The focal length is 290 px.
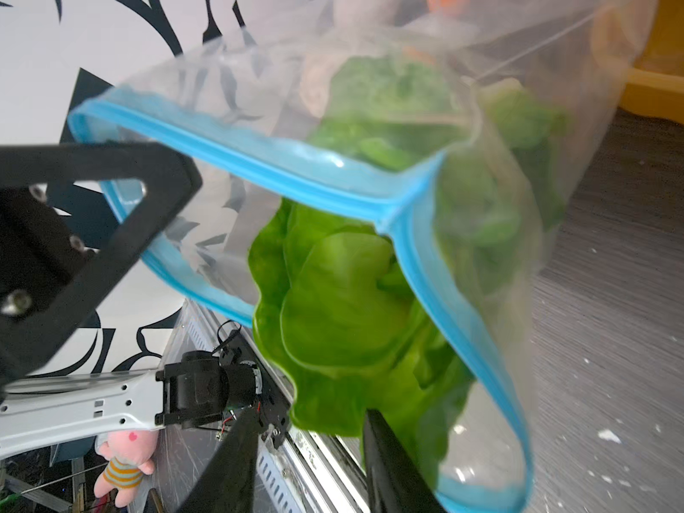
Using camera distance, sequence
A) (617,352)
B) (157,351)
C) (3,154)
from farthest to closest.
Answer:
(157,351)
(617,352)
(3,154)

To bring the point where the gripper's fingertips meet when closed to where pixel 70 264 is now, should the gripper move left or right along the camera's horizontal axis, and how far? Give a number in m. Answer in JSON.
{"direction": "left", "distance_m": 0.089}

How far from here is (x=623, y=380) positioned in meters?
0.23

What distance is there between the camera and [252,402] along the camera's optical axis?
17.59 inches

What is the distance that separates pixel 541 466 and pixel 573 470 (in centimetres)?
2.1

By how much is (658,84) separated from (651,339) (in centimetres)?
15.9

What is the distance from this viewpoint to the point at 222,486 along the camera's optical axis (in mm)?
61

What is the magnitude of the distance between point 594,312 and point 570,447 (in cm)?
10.0

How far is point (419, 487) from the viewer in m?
0.06

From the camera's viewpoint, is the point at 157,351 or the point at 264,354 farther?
the point at 157,351

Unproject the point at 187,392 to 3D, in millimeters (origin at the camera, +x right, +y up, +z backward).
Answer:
(-199, -163, -353)

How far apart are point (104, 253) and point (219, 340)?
0.52 meters

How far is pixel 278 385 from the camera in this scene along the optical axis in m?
0.44

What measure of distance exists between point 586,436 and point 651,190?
0.594 feet

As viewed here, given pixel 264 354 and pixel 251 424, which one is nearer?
pixel 251 424

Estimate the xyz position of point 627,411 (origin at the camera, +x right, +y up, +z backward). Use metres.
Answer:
(0.206, -0.105, -0.227)

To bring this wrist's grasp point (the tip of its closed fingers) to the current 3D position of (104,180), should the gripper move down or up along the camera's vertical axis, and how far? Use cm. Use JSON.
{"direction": "up", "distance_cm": 7.3}

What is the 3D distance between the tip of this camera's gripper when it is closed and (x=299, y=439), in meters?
0.36

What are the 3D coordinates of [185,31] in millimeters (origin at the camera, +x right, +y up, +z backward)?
(-261, 349, -459)

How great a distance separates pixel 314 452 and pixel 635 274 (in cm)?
37.1

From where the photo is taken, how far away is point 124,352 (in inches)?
24.26

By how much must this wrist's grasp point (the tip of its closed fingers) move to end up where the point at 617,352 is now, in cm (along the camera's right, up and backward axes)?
(21.4, -1.6, -14.1)

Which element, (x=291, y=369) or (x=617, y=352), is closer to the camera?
(x=291, y=369)

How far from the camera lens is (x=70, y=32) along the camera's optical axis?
1.213 feet

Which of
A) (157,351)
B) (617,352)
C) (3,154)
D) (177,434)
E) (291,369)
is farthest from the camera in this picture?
(157,351)

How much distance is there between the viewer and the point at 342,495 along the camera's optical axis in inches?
13.57

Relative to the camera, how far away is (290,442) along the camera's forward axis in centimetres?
40.4
